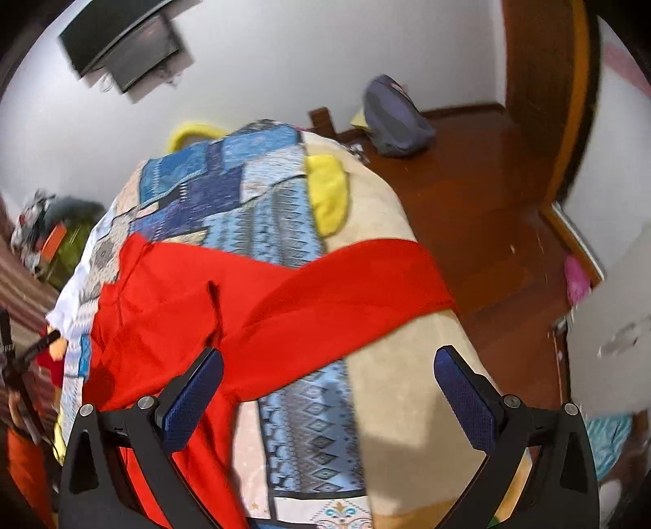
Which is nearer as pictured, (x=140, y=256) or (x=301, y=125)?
(x=140, y=256)

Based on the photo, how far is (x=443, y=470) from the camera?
0.137 meters

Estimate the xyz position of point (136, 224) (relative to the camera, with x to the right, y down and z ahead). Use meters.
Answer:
(-0.531, -0.141, 0.534)

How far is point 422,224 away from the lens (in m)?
0.940

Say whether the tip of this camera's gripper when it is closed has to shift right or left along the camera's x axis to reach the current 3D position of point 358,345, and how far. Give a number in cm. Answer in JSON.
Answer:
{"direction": "right", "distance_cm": 2.4}

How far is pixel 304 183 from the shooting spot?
14.15 inches

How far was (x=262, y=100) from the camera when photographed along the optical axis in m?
1.074

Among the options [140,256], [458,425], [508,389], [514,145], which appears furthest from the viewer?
[514,145]

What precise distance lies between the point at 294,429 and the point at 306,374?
1.93 inches

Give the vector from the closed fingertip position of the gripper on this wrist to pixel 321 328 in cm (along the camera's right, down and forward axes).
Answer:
(-0.7, 1.1, 8.8)

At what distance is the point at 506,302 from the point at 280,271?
0.787 meters

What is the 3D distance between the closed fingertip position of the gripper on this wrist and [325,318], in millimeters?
96

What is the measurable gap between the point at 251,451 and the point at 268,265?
203mm

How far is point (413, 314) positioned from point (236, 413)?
197mm

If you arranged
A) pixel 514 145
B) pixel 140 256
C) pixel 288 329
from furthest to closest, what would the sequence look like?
pixel 514 145 → pixel 140 256 → pixel 288 329

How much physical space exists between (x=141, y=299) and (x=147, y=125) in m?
1.299

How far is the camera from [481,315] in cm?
70.5

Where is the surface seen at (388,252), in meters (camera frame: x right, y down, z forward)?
(0.079, -0.030, 0.322)

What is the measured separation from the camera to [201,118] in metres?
1.042

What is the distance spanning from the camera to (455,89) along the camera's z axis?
1.154 metres

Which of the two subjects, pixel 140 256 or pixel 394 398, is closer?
pixel 394 398

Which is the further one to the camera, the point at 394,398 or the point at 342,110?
the point at 342,110

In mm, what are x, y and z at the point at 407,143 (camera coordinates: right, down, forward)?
(397, -667, 1092)

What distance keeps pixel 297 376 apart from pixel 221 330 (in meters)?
0.109

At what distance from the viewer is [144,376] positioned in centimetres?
25.7

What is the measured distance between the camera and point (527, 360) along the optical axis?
58.0 cm

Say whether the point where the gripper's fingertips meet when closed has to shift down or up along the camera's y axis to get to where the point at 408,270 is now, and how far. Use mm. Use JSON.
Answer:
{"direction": "up", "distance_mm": 43}
